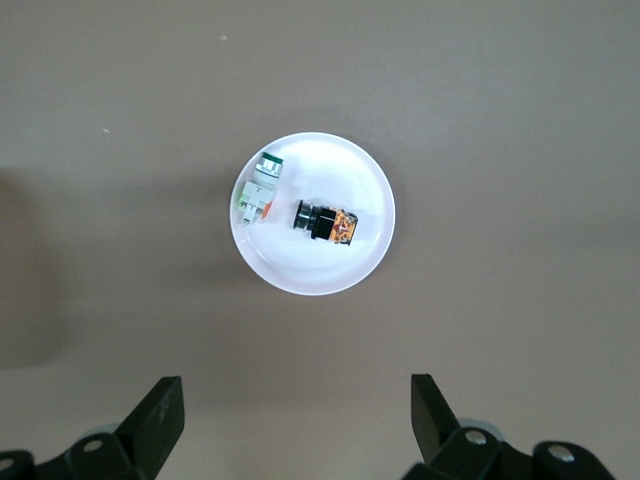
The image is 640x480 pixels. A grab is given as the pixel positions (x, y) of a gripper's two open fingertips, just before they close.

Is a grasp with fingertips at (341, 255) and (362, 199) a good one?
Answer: Yes

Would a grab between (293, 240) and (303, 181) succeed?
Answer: Yes

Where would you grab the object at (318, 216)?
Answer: [[318, 245], [332, 197]]

